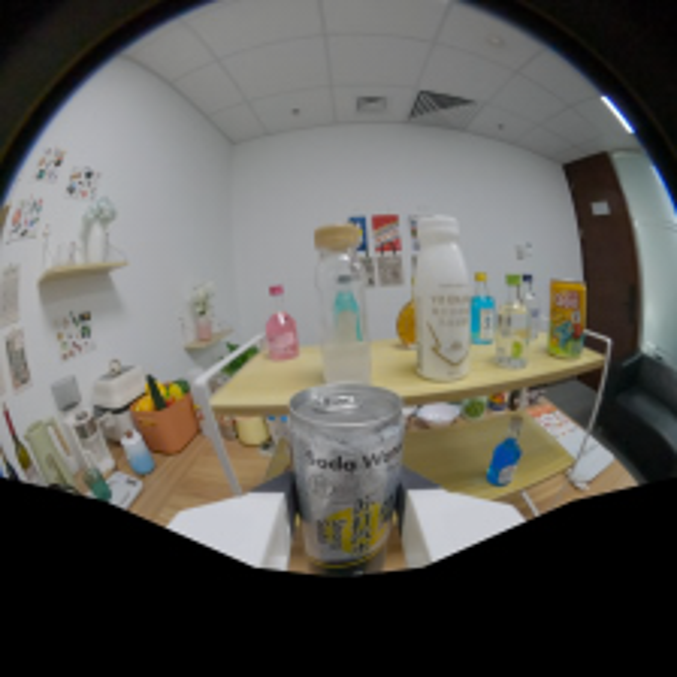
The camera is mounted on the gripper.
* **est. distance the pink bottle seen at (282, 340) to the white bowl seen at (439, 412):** 559 millimetres.
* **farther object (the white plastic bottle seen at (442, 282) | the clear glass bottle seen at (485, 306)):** The clear glass bottle.
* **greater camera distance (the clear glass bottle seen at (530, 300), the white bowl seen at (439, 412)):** The white bowl.
